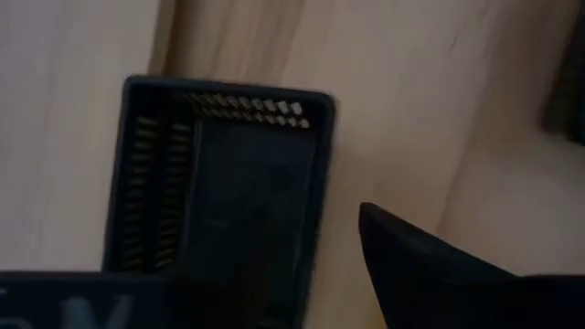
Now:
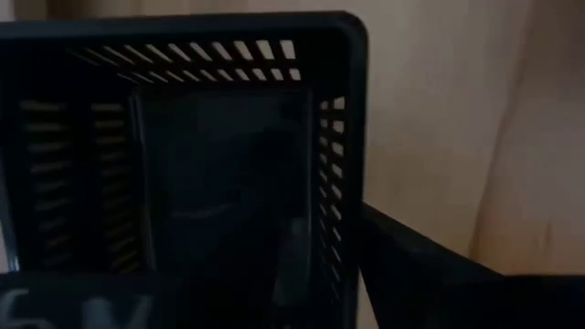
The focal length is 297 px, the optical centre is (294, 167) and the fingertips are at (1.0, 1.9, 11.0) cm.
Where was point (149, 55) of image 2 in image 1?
[213, 101]
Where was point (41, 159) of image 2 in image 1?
[139, 152]
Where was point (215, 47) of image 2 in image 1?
[252, 102]
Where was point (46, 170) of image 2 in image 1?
[139, 160]
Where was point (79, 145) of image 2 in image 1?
[159, 148]
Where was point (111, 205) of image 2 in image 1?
[170, 192]
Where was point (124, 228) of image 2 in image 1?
[172, 212]
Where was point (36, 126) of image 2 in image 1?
[141, 132]
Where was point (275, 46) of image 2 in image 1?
[289, 105]
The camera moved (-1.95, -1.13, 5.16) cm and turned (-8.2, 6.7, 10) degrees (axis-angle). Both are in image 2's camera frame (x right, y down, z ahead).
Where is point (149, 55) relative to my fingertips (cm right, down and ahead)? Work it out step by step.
Match in image 1: (213, 101)
Lens distortion: small, but the point shifts too little to triangulate reliably
Depth ≈ 9.7 cm
Right of the camera = (x - centre x) × depth / focal length = (149 - 294) × 9.7 / 297 = -4.7 cm
Down from the camera = (y - centre y) × depth / focal length = (55 - 167) × 9.7 / 297 = -3.7 cm
Offset = (right, down, depth) - fingertips = (-4.7, -3.7, 9.7) - (1.0, 1.9, 11.0) = (-5.7, -5.6, -1.3) cm
Between the fingers? no
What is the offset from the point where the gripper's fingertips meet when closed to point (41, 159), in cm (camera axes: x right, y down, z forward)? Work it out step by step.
Match in image 1: (139, 152)
Lens distortion: small
Corrected for the turn = (139, 152) rotated by (8.2, -6.7, -10) degrees = (86, 139)
Disparity in x = 86 - 41 = 45 px
Pixels from centre = 86 - 294 = -208 px
Depth = (focal length × move right - pixels from centre × move ahead) / disparity = (297 × (-1.95) - (-208) × 5.16) / 45 = (-579.15 - (-1073.28)) / 45 = 494.13 / 45 = 11.0 cm
Right of the camera = (x - centre x) × depth / focal length = (41 - 294) × 11.0 / 297 = -9.4 cm
Down from the camera = (y - centre y) × depth / focal length = (159 - 167) × 11.0 / 297 = -0.3 cm
Offset = (right, down, depth) - fingertips = (-9.4, -0.3, 11.0) - (1.0, 1.9, 11.0) = (-10.4, -2.2, 0.0) cm
Between the fingers? no
